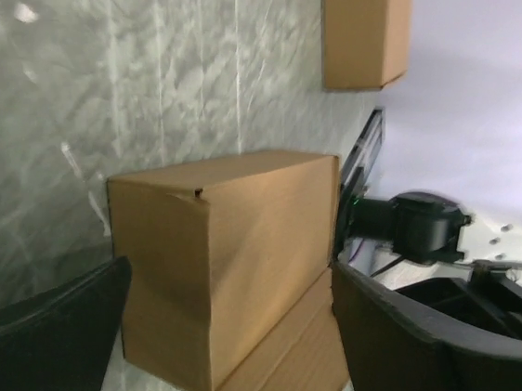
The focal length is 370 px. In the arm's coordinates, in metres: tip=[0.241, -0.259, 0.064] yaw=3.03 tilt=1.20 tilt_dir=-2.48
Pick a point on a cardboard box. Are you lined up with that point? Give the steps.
Cardboard box: at (367, 32)
Going straight down, the gripper lands at: (219, 266)
Offset right in the image: about 0.261 m
Offset up in the image: about 0.169 m
Image right, in the arm's axes = (cos(yaw), sin(yaw)) = (cos(3.03), sin(3.03)) = (-0.994, 0.111)
Image up, in the arm's axes = (-sin(yaw), cos(yaw)) = (-0.111, -0.994)
Move = offset right * image right + offset up * image up = 0.261 * (-0.994, 0.111) + 0.169 * (-0.111, -0.994) = (-0.278, -0.139) m
Goal = tip + move = (0.241, -0.259) + (-0.278, -0.139) = (-0.037, -0.398) m
Distance to move = sqrt((-0.278)^2 + (-0.139)^2) = 0.311 m
Lined up (within 0.02 m)? 0.311 >= 0.02, so no
